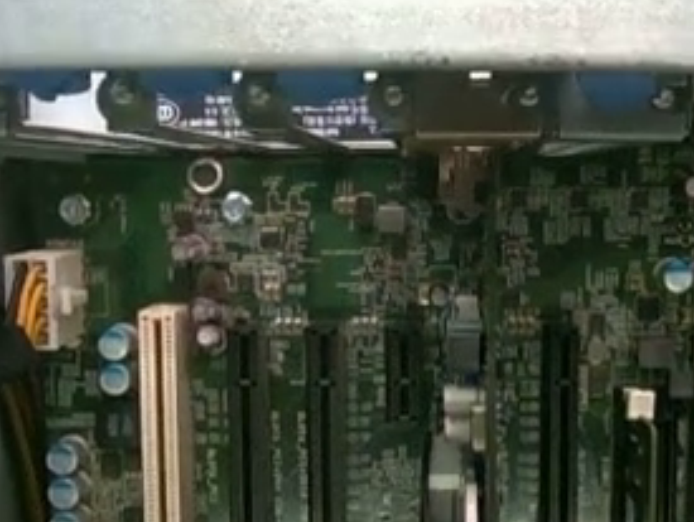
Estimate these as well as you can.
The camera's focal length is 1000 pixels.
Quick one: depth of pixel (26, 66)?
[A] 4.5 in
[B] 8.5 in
[A]

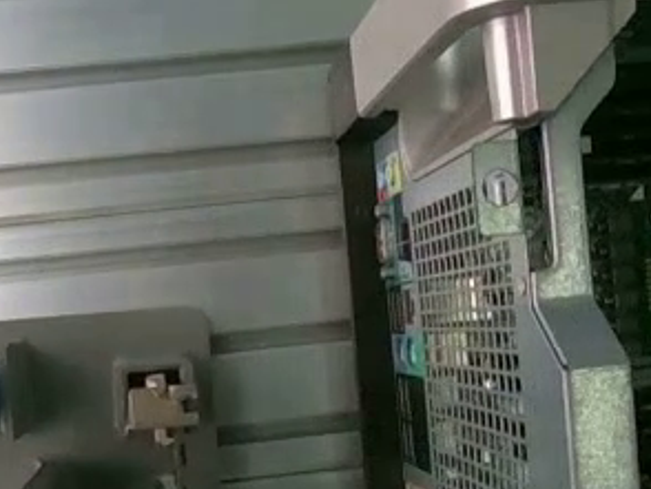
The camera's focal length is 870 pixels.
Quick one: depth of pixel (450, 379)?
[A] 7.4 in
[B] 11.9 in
[B]

